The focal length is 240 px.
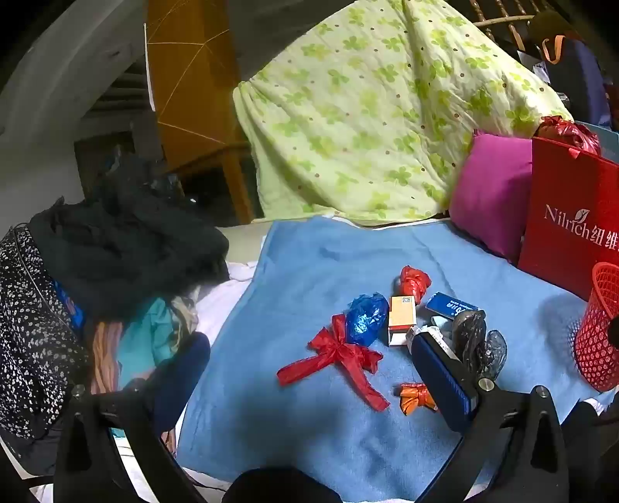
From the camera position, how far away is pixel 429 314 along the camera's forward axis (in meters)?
0.390

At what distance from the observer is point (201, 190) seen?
1.029 metres

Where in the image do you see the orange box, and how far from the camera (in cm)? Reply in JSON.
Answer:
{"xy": [402, 319], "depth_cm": 36.0}

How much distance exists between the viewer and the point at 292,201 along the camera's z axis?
1138mm

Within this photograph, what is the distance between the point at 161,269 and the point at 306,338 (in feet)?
1.415

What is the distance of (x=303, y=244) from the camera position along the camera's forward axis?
0.755 metres

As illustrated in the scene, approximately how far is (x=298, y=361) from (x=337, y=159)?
905 millimetres

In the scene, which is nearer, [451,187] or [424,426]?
[424,426]

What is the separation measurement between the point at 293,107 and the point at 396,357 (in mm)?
1095

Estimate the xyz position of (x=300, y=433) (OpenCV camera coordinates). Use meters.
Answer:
(-0.011, 0.234, 0.271)

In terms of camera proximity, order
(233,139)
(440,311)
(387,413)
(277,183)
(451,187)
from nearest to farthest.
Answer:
(387,413) < (440,311) < (451,187) < (233,139) < (277,183)

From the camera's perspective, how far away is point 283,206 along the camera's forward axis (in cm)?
115.6

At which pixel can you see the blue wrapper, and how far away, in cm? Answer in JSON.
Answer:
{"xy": [365, 319], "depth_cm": 37.9}

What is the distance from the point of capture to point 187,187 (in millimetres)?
1031

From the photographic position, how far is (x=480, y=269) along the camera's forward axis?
0.467 m

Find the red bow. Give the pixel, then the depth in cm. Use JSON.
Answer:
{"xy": [341, 348], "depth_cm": 36.3}

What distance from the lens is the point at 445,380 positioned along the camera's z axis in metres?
0.071

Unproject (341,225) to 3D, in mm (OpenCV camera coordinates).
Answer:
(111, -138, 804)

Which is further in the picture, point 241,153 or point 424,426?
point 241,153

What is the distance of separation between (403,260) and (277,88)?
100.3 centimetres
